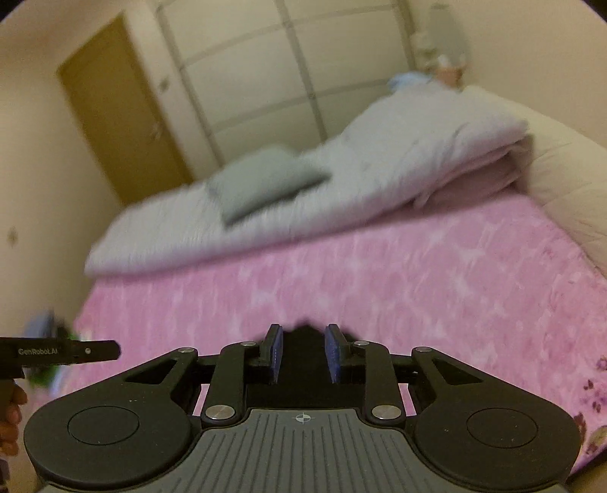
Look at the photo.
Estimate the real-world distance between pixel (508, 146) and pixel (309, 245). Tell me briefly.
~71.3 centimeters
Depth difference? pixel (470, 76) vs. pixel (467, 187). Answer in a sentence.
Depth difference is 24.3 centimeters.
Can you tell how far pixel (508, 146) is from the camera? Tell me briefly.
Depth: 62.9 centimeters.
